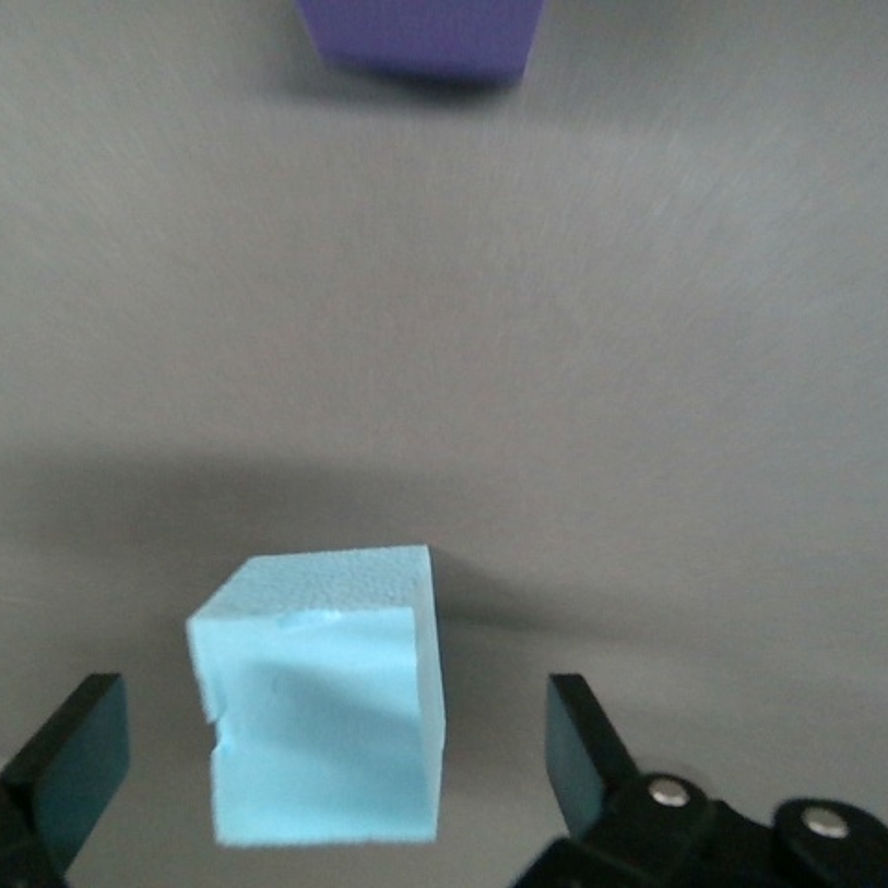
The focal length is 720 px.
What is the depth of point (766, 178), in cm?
20.1
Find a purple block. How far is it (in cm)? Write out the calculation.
Location: (478, 41)
Edges: (313, 41), (531, 41)
Apparent size = 531 - 313 = 218 px
Real size ~ 6.0 cm
Depth = focal length * real size / apparent size = 720 * 6.0 / 218 = 19.8 cm
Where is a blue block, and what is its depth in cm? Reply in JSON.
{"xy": [313, 646], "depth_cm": 16.0}
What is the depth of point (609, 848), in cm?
9.2
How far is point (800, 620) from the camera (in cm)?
21.6
